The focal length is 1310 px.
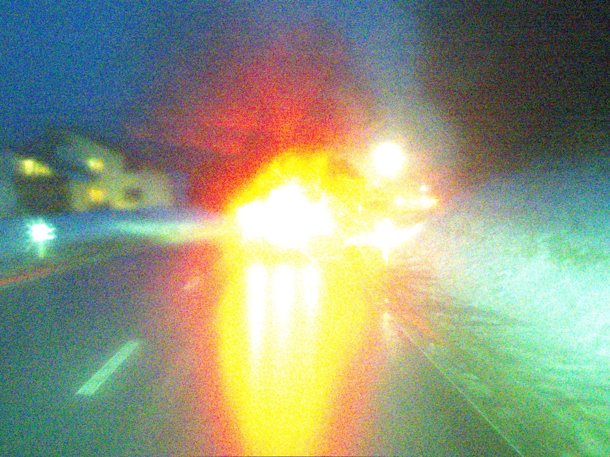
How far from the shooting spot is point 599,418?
8536 mm

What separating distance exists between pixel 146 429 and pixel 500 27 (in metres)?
28.3

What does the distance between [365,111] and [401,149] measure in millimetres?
1238

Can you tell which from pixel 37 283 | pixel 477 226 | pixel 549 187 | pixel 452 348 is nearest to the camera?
pixel 452 348

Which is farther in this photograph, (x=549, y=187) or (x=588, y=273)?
(x=549, y=187)

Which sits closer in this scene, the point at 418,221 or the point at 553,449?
the point at 553,449

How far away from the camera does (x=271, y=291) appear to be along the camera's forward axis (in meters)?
32.5

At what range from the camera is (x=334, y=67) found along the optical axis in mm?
31092

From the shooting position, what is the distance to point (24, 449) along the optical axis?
802 cm

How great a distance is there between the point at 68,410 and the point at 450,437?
9.38ft

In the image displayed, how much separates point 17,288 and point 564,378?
1338 centimetres

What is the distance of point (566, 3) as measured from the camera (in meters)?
28.7

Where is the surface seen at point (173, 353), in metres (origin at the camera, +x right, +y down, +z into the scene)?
(-1.34, 1.26, 13.27)

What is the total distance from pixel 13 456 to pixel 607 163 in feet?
56.5

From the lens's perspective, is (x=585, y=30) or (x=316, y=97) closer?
(x=585, y=30)

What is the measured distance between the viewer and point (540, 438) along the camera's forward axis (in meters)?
8.49

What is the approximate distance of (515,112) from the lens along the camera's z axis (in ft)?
123

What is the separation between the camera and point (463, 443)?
8.32 meters

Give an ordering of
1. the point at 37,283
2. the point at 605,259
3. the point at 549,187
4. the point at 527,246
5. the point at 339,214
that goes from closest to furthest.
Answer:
the point at 605,259, the point at 527,246, the point at 37,283, the point at 549,187, the point at 339,214

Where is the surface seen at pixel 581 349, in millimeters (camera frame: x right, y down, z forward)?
(2679, 1170, 12711)

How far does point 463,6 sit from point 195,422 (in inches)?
1166

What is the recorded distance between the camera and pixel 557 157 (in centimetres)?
3091

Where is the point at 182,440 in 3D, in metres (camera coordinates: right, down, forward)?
(-0.80, 1.36, 8.43)
